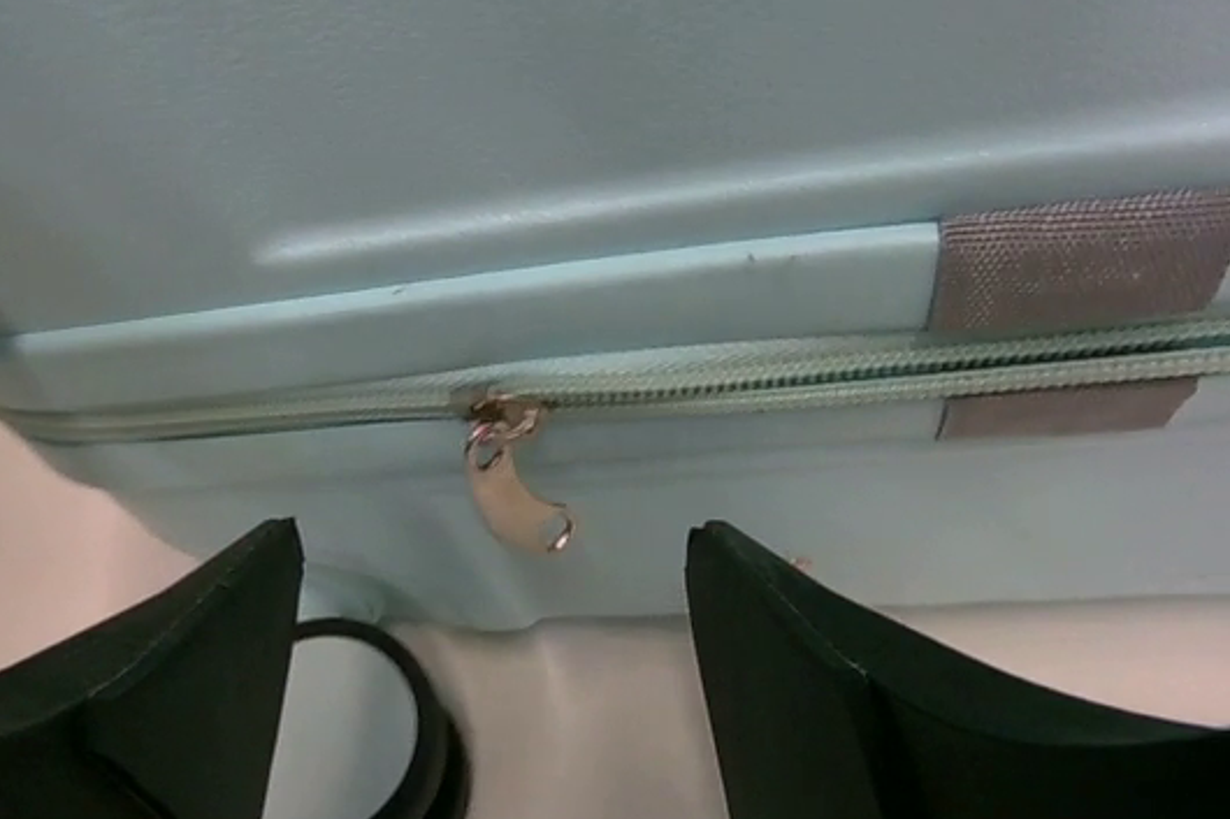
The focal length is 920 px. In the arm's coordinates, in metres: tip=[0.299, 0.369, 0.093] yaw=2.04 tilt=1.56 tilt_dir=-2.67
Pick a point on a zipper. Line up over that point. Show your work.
Zipper: at (794, 374)
Going straight down, the gripper lands at: (491, 552)
Gap right in the picture ≈ 0.050 m
Gap up in the picture ≈ 0.005 m
Picture right, in the arm's axes = (cos(yaw), sin(yaw)) = (cos(2.04), sin(2.04)) = (-0.452, 0.892)
Picture up, in the arm's axes = (-sin(yaw), cos(yaw)) = (-0.892, -0.452)
Move = gap right × picture right + gap up × picture up = 0.050 × (-0.452, 0.892) + 0.005 × (-0.892, -0.452) = (-0.027, 0.042) m
Goal = tip + move = (0.299, 0.369) + (-0.027, 0.042) = (0.272, 0.411) m
Distance to move = √((-0.027)² + 0.042²) = 0.050 m
Lined up to begin with (within 0.02 m)? 0.050 ≥ 0.02, so no
